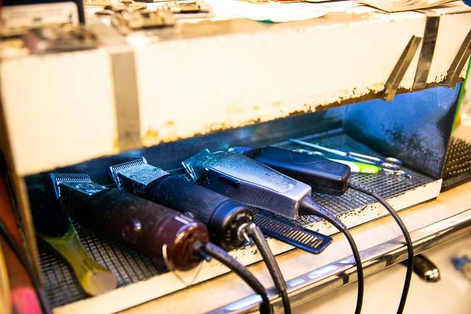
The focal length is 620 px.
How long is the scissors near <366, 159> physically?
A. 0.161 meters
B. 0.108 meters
A

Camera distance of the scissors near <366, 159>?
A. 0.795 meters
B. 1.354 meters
A

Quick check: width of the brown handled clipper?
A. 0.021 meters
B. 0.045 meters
B

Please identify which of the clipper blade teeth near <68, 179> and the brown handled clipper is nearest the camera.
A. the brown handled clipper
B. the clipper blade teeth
A

